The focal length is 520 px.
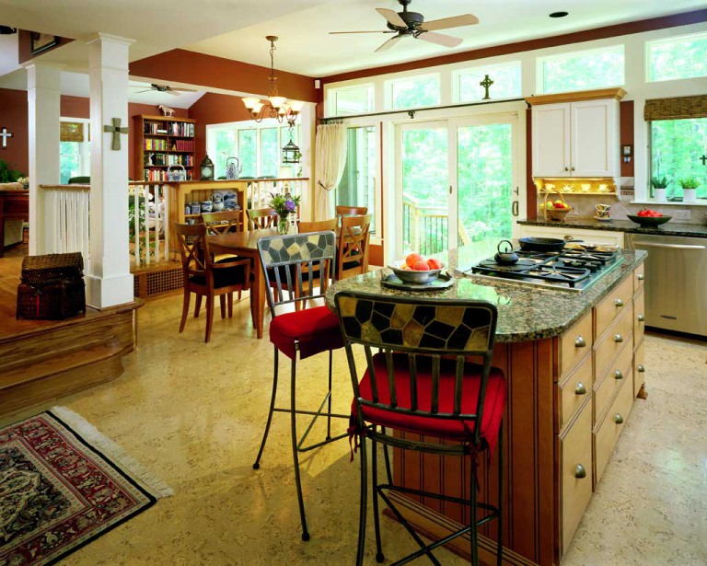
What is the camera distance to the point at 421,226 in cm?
740

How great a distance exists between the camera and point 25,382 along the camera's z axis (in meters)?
3.18

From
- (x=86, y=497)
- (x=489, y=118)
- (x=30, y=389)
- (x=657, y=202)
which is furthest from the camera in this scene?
(x=489, y=118)

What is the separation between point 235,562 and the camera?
1862 mm

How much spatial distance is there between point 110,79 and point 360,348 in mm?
2767

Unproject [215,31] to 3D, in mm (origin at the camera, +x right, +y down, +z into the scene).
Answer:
(-1002, -1830, 3820)

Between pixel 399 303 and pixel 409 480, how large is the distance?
1006mm

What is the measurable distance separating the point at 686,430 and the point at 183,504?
260 cm

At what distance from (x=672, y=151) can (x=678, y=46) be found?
3.26 ft

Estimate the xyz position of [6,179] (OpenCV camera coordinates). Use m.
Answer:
(-5.46, -1.64, 8.27)

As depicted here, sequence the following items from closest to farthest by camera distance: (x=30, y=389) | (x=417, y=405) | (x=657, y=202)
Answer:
(x=417, y=405) < (x=30, y=389) < (x=657, y=202)

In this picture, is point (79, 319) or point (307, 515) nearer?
point (307, 515)

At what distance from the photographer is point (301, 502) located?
2.02 m

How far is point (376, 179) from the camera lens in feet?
25.0

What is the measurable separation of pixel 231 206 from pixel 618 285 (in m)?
5.61

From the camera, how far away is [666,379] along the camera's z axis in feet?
11.7

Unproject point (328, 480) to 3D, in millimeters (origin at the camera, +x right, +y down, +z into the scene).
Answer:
(-115, 896, 2375)

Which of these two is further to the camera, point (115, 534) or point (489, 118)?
point (489, 118)

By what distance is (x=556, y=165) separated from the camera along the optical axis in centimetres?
545

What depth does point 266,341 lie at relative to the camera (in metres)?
4.50

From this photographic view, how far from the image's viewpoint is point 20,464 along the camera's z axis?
251cm

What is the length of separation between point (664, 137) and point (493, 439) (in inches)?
192

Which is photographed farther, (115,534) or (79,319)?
(79,319)
